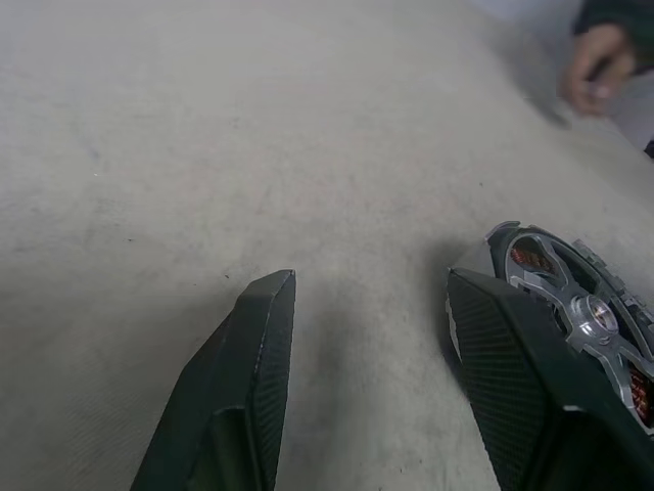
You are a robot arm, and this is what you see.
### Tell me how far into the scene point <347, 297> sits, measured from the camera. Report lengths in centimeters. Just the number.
14.4

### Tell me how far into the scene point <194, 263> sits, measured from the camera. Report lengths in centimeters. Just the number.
12.3

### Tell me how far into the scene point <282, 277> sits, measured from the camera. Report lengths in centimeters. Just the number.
10.7

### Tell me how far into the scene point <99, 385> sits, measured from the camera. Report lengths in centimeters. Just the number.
9.2

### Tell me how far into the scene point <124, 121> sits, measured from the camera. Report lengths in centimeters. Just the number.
14.4

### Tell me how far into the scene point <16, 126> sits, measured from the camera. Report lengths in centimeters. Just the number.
12.2

